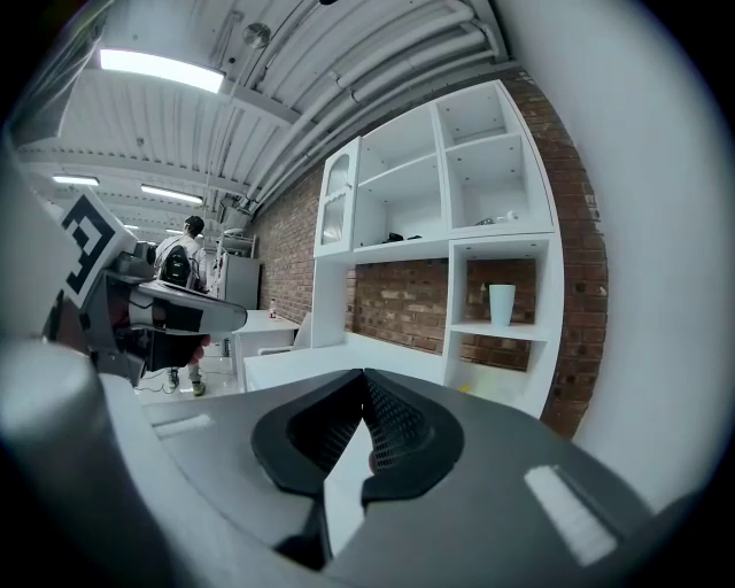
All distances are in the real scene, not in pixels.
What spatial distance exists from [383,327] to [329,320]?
32.3 centimetres

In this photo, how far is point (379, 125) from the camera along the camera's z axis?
3.797 feet

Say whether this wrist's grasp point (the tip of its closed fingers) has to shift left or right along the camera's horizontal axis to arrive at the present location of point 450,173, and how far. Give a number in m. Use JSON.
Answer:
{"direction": "right", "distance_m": 0.304}

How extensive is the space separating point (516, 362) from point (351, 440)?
26.93 inches

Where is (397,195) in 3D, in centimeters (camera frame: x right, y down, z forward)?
(17.3, -46.1, 81.2)

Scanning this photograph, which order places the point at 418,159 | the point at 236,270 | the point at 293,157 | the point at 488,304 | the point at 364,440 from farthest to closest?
the point at 236,270
the point at 293,157
the point at 488,304
the point at 418,159
the point at 364,440

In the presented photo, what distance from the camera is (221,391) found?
1.346 m

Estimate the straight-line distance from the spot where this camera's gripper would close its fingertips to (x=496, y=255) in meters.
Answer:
0.636

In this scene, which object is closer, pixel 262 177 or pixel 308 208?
pixel 308 208

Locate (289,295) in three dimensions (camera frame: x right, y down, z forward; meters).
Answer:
(-0.826, 0.102, 1.857)

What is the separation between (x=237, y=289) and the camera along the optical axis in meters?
2.301

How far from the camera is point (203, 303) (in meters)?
0.115

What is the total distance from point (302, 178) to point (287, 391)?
251.1 cm

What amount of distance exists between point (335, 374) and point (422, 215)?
2.829 feet

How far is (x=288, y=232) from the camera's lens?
2.023 meters

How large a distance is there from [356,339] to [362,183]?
2.786 ft

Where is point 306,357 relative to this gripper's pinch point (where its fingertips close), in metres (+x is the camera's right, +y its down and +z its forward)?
(-0.277, 0.297, 0.689)

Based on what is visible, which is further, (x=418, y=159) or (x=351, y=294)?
(x=351, y=294)

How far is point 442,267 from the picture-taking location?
2.578 ft

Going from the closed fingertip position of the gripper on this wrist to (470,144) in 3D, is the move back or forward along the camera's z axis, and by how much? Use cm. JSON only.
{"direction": "forward", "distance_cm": 31.2}

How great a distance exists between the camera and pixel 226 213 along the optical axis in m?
3.187

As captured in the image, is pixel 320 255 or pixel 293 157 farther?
pixel 293 157

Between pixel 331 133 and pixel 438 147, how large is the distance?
137.1 cm

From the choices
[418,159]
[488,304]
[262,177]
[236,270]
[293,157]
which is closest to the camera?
[418,159]

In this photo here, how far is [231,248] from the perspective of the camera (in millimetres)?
2822

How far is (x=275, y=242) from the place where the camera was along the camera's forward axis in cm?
234.5

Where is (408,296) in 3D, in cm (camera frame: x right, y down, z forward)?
(23.6, 5.4, 90.2)
